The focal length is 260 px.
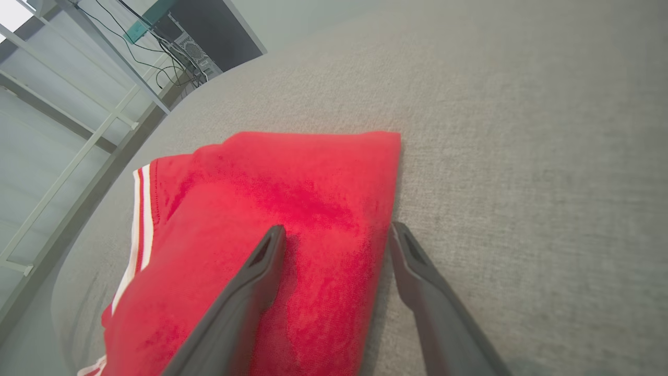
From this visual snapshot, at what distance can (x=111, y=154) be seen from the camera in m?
1.298

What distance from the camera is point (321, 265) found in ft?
0.355

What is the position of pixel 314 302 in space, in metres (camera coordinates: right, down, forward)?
(-0.007, 0.045, 0.101)

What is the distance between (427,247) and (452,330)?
0.142ft

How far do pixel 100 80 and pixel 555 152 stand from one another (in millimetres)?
1771

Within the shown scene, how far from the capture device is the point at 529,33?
0.138 metres

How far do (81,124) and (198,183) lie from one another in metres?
1.563

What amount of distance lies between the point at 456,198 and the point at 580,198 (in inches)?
1.56

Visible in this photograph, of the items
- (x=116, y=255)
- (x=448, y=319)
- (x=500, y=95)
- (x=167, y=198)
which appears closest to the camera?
(x=448, y=319)

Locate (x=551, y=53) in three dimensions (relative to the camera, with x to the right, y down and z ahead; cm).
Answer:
(11.0, -6.8, 12.5)

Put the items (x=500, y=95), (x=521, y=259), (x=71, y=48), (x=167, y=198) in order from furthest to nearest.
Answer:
(x=71, y=48) → (x=167, y=198) → (x=500, y=95) → (x=521, y=259)

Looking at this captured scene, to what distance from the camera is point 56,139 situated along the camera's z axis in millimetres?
1138

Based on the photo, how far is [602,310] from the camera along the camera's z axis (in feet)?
0.226

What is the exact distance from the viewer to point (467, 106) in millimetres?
132

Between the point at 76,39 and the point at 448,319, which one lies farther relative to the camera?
the point at 76,39

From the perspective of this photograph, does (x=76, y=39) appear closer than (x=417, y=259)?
No

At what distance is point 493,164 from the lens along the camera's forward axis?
0.107 meters

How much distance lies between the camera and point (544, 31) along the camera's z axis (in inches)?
5.27

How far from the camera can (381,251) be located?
0.349 feet

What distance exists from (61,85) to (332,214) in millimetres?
1691

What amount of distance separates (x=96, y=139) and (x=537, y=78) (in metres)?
1.718

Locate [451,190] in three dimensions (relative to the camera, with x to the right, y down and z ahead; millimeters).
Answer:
(51, 2, 110)

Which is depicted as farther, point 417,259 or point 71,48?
point 71,48
